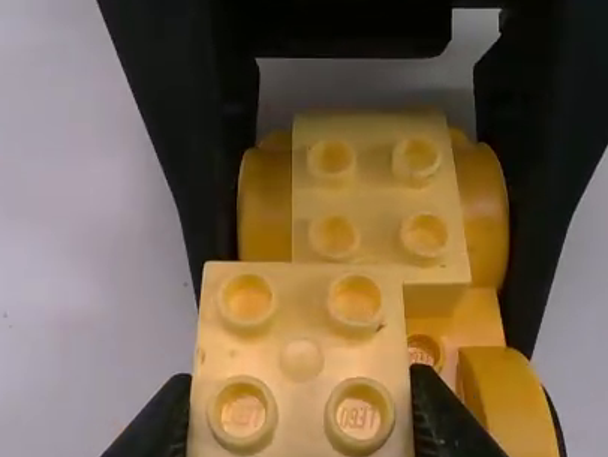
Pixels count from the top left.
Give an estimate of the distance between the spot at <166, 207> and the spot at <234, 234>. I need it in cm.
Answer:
4.6 cm
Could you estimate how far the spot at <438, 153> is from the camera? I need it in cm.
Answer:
10.7 cm
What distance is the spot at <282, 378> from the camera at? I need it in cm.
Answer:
8.5 cm
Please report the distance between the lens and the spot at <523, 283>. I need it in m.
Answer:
0.113 m
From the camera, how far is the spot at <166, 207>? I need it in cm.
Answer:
15.5 cm
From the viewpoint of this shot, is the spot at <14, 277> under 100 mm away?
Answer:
Nope
